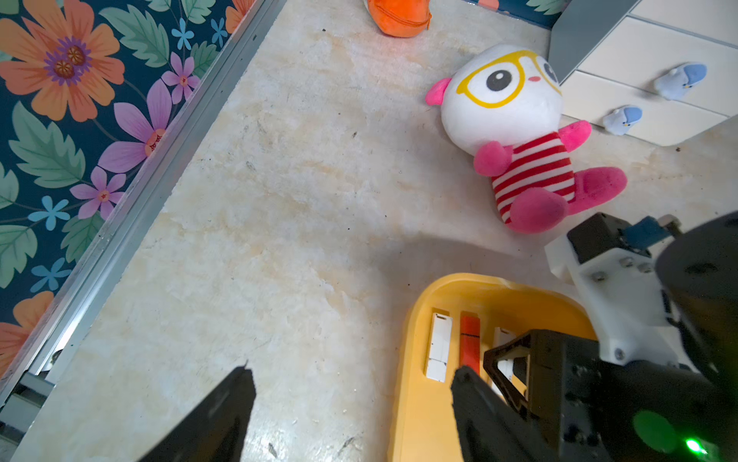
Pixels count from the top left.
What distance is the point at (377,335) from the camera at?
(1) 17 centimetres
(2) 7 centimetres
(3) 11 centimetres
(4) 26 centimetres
(4)
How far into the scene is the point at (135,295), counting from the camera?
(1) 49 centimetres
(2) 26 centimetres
(2)
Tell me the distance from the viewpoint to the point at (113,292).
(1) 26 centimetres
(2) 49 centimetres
(1)
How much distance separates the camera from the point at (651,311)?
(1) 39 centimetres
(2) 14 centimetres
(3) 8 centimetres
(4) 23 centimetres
(2)
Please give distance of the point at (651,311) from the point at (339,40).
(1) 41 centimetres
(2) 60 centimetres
(1)
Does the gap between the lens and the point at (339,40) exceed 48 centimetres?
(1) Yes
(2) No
(2)
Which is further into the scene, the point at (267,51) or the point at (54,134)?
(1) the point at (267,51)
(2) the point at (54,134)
(1)
